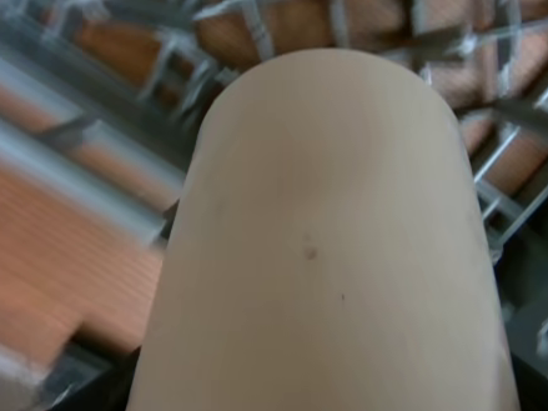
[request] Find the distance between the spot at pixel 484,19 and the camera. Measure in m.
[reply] 0.184 m.
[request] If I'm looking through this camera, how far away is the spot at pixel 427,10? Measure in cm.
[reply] 18.8 cm.
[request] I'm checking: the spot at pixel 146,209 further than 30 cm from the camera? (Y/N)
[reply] N.
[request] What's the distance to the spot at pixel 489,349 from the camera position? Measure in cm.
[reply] 6.3 cm.
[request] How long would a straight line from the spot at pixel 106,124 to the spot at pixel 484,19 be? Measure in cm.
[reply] 18.0 cm.
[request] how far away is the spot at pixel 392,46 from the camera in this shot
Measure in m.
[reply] 0.194 m.
